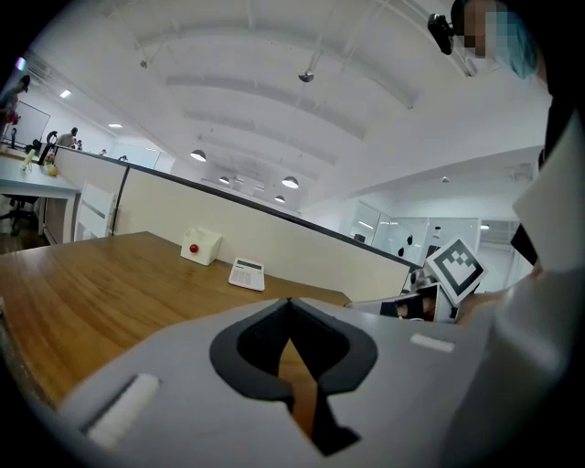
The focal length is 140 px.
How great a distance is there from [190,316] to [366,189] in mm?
3255

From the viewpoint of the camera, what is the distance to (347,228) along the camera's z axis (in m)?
3.76

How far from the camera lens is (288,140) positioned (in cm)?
352.2

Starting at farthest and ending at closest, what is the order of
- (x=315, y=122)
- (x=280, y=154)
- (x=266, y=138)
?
(x=280, y=154) → (x=266, y=138) → (x=315, y=122)

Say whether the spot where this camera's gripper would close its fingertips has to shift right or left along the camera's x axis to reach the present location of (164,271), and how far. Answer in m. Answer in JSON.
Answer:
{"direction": "left", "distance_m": 0.356}

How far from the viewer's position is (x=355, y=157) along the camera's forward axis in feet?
10.19

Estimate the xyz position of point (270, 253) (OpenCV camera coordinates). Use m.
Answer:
(-0.090, 0.089, 0.578)

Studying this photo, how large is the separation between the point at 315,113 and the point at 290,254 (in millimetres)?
3440

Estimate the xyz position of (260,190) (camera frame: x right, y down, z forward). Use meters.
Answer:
(-1.115, -1.505, 4.740)

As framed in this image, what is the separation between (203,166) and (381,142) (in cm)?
527.3

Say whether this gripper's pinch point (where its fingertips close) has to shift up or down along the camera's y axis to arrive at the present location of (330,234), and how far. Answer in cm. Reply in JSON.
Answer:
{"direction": "up", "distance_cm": 4.5}

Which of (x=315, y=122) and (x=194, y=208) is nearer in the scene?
(x=194, y=208)

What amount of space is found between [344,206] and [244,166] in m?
3.53

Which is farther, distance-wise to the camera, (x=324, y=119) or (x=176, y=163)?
(x=176, y=163)

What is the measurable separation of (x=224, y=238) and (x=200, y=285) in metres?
0.25

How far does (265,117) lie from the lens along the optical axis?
287.6 centimetres

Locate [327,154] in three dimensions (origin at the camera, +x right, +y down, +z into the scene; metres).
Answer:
(1.057, -2.271, 3.648)

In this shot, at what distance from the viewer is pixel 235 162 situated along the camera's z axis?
4231mm

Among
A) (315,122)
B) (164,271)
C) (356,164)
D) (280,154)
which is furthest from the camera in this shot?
(280,154)

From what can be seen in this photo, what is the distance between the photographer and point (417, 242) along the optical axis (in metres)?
2.93

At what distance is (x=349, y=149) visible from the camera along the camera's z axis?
3.25 m

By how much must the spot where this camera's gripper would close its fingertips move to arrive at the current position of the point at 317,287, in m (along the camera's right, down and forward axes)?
(0.118, 0.210, 0.520)

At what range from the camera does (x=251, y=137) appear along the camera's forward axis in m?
3.57

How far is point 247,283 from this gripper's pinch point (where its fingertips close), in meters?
0.36

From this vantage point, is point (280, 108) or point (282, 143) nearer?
point (280, 108)

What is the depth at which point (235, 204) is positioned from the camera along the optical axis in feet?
1.74

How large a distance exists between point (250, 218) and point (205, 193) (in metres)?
0.22
